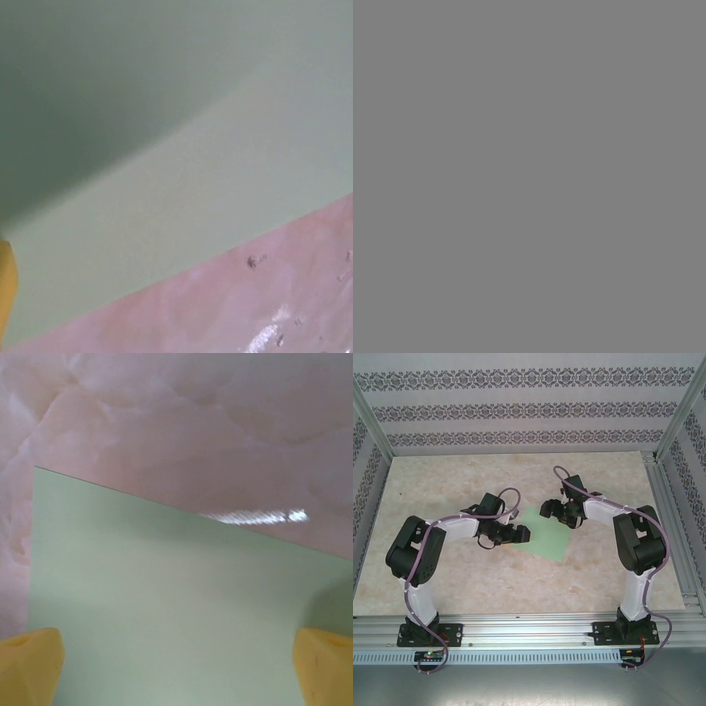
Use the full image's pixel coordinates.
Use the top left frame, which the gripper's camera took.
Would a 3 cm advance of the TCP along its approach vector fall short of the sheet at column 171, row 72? Yes.
